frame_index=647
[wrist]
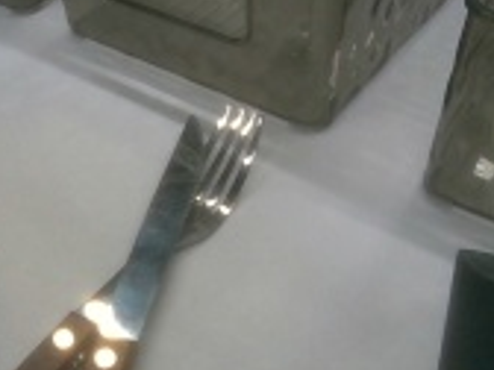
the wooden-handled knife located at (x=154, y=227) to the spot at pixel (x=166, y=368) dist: 53 mm
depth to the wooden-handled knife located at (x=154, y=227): 227 mm
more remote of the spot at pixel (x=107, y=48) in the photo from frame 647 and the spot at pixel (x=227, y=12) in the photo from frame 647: The spot at pixel (x=107, y=48) in the photo from frame 647
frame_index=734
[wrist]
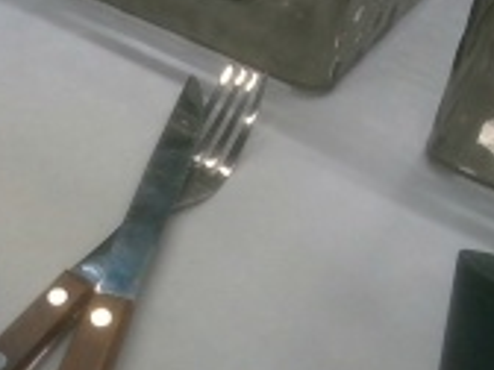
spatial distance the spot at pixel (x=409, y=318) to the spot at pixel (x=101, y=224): 106 mm
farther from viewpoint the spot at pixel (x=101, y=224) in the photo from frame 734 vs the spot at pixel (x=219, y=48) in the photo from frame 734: The spot at pixel (x=219, y=48) in the photo from frame 734
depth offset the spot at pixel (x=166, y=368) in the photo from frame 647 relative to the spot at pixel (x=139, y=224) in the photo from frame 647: -43 mm
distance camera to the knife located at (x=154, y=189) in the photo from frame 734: 221 mm
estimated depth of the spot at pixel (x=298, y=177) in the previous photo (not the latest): 256 mm
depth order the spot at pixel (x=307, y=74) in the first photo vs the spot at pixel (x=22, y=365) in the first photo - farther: The spot at pixel (x=307, y=74) in the first photo
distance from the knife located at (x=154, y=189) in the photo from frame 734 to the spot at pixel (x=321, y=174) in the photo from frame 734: 62 mm
